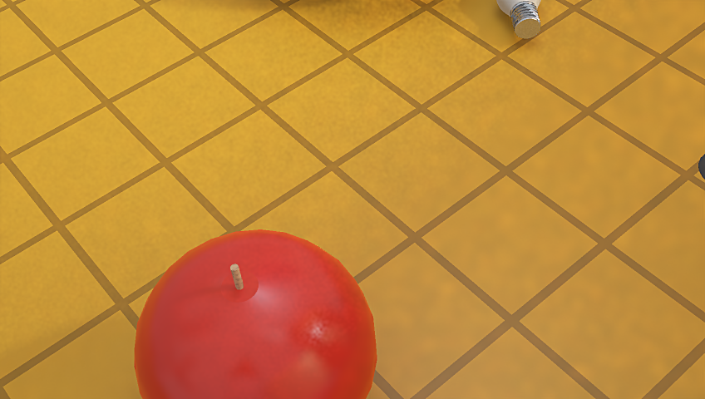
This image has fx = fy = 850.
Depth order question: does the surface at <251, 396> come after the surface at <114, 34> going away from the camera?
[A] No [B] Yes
[A] No
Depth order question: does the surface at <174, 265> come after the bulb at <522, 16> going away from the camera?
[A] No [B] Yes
[A] No
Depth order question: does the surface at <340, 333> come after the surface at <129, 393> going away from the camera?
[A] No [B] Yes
[A] No
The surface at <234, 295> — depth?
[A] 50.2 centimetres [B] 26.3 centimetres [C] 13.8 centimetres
[B] 26.3 centimetres
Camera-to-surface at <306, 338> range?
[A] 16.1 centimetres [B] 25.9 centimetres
[B] 25.9 centimetres
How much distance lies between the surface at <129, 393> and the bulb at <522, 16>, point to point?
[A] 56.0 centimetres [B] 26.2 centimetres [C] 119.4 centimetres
[B] 26.2 centimetres
